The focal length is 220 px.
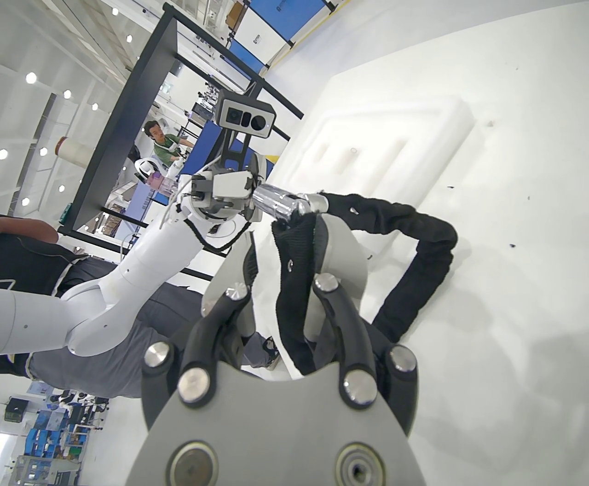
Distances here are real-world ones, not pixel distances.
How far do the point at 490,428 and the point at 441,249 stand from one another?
14.3cm

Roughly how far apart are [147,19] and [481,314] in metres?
4.898

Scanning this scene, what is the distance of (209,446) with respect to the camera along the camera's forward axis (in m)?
0.047

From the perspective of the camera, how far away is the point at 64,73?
138.15 inches

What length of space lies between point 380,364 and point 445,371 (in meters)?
0.182

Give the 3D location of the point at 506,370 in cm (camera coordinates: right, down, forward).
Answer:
(17.2, 10.5, 15.3)

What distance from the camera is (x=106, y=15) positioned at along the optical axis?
317.3cm

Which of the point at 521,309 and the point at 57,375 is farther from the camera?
the point at 57,375

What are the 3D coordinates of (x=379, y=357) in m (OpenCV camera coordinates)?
(0.030, 0.040, 0.069)

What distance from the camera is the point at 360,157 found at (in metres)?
0.343

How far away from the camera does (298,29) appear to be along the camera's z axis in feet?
11.372

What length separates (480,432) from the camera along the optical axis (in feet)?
0.490

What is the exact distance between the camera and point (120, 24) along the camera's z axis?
142.18 inches

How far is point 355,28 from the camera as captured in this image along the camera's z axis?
2.155 metres

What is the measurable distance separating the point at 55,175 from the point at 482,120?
20.295ft

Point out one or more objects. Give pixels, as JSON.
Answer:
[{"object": "lock", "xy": [278, 206]}]

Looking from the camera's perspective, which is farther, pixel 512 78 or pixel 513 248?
pixel 512 78

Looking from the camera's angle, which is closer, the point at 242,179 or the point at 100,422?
the point at 242,179
